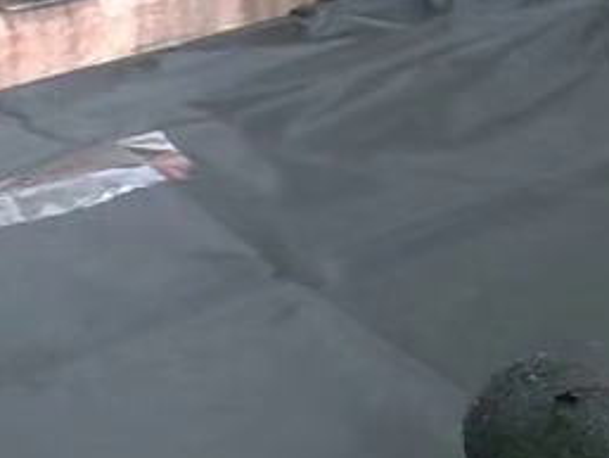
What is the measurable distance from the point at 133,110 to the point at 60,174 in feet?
0.311

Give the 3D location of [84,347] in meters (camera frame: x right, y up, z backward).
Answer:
(-0.063, -0.034, -0.270)

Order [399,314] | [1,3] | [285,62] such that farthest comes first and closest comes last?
1. [1,3]
2. [285,62]
3. [399,314]

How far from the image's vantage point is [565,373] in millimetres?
95

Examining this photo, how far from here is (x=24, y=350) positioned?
272 mm

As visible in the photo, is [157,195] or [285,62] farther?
[285,62]

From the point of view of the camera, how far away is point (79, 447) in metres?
0.226

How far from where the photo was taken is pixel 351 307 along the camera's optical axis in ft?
0.912

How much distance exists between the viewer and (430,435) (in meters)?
0.219

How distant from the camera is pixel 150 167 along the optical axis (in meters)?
0.406

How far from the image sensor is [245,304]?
0.285m

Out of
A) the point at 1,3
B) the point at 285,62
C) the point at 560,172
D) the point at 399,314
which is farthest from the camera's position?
the point at 1,3

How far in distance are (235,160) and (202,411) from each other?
0.607 ft

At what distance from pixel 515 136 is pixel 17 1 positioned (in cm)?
63.2

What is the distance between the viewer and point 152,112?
1.592 feet

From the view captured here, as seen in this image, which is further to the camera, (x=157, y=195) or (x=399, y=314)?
(x=157, y=195)

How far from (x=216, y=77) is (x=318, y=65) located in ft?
0.182

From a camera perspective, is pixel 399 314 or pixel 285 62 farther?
pixel 285 62

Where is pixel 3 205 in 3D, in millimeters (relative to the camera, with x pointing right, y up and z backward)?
(-122, 10, -384)

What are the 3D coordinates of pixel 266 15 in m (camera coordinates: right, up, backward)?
(-0.041, 0.215, -1.021)

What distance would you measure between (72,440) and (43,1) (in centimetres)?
74.3

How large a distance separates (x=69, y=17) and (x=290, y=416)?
755 millimetres

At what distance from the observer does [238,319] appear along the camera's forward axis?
0.907 feet
